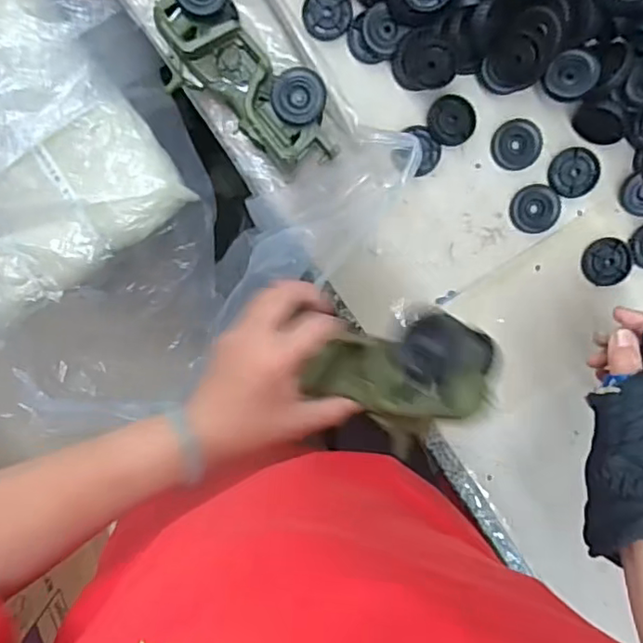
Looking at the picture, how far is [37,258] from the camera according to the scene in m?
0.762

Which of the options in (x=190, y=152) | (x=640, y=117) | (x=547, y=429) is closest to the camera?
(x=640, y=117)

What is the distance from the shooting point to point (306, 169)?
0.542 m

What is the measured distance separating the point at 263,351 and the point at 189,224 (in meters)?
0.465

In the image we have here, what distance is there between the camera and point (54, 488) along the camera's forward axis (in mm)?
350

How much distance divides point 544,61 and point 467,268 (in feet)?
0.602

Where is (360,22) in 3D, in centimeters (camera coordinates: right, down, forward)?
(3.3, -26.4, 52.6)

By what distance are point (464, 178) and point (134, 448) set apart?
0.386 m

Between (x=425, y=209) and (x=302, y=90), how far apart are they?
0.166 metres

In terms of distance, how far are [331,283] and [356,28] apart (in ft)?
0.754

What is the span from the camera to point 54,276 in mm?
780

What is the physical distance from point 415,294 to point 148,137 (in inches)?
17.13

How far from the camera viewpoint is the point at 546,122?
0.556 m

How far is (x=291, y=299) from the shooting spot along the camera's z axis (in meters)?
0.413

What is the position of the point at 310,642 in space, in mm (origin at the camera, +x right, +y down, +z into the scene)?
(-4, 111, 197)

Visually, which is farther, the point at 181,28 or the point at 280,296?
the point at 181,28

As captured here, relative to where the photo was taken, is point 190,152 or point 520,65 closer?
point 520,65

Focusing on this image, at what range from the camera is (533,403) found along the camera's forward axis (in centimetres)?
60.0

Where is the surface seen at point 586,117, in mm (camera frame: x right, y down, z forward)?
(237, -183, 550)

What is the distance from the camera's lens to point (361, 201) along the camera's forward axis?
529mm

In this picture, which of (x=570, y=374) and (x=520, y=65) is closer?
(x=520, y=65)

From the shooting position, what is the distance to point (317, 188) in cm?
54.1

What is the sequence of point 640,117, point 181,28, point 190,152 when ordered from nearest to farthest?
point 181,28 → point 640,117 → point 190,152
